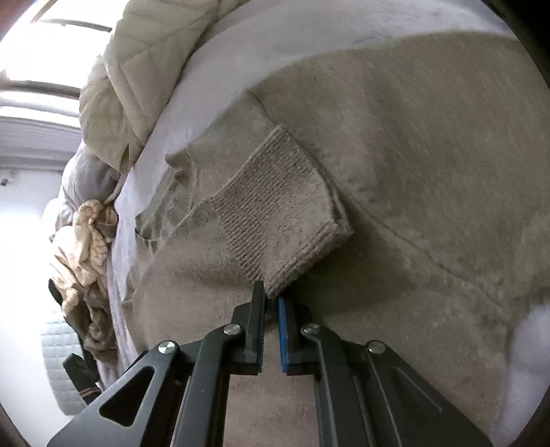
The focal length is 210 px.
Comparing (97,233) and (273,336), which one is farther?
(97,233)

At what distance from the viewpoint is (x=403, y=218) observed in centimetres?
7.5

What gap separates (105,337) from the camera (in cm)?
43.3

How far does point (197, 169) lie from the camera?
16.7cm

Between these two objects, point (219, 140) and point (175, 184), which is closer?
point (219, 140)

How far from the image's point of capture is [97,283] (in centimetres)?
46.8

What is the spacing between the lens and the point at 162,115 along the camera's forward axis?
0.797ft

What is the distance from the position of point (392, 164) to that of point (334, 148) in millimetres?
31

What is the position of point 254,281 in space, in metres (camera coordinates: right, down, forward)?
(-0.010, 0.028, 0.119)

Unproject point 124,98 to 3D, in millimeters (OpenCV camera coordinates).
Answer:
(-206, -190, 194)

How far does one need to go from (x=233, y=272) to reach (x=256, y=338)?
6.3cm

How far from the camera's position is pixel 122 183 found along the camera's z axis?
381 millimetres

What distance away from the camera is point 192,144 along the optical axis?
0.17m

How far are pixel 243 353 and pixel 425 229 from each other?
0.282ft

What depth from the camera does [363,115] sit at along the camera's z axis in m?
0.09

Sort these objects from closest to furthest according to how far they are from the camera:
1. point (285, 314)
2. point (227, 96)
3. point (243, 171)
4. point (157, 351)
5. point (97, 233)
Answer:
point (157, 351) < point (285, 314) < point (243, 171) < point (227, 96) < point (97, 233)

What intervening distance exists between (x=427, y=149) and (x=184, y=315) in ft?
0.69
